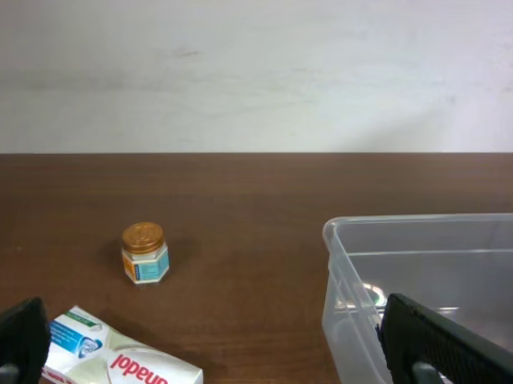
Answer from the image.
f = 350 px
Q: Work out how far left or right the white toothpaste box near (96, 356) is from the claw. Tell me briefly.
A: 8.3 cm to the left.
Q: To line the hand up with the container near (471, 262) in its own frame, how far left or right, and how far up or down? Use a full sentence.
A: It's 21.3 cm to the right and 10.7 cm down in the gripper's frame.
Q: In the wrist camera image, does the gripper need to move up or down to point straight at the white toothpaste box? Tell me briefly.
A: Nudge it down.
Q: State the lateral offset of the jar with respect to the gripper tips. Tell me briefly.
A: 6.8 cm to the left, approximately.
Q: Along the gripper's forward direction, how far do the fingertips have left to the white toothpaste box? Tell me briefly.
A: About 9.3 cm.
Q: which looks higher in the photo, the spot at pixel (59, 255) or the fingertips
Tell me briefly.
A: In the photo, the spot at pixel (59, 255) appears higher than the fingertips.
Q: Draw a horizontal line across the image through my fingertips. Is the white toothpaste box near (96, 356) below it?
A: Yes.
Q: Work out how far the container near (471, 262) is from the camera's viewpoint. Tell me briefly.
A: 28.8 cm.
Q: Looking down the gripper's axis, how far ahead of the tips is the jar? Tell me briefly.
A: 19.7 cm forward.
